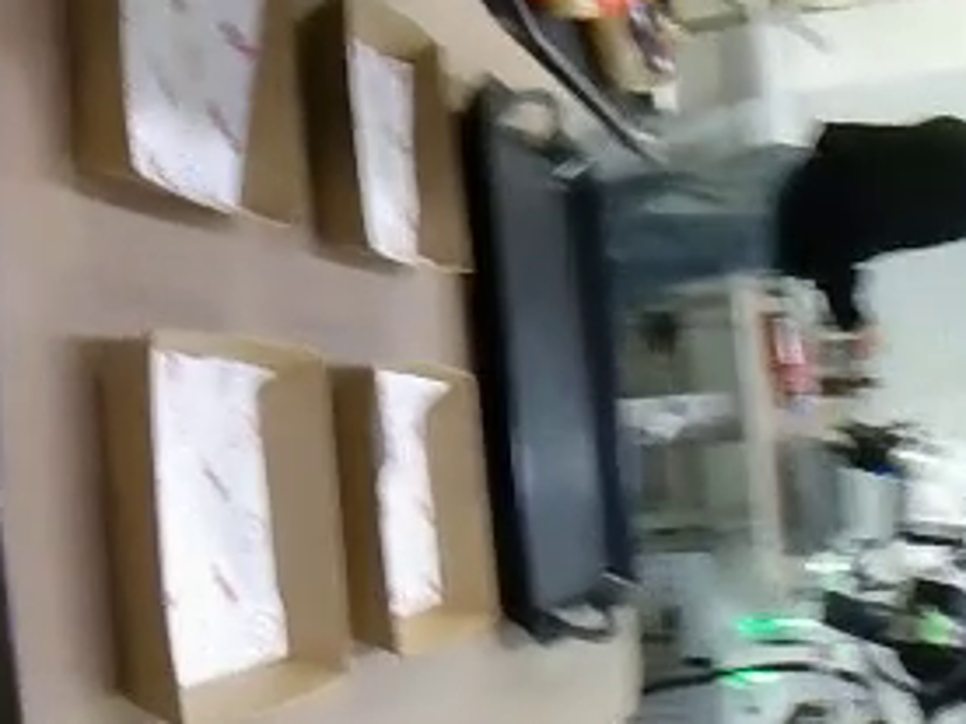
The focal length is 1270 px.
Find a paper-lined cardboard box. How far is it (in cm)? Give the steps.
Pixel: (173, 522)
Opposite edges: (210, 336), (239, 720)
Span in pixels = sqrt((239 - 210)^2 + (720 - 336)^2) = 385 px
Actual span ≈ 15.5 cm
Distance from the camera = focal length * actual span / span in pixels = 1270 * 15.5 / 385 = 51.1 cm
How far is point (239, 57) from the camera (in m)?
0.57
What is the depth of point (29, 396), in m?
0.42
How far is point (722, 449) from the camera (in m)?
2.58
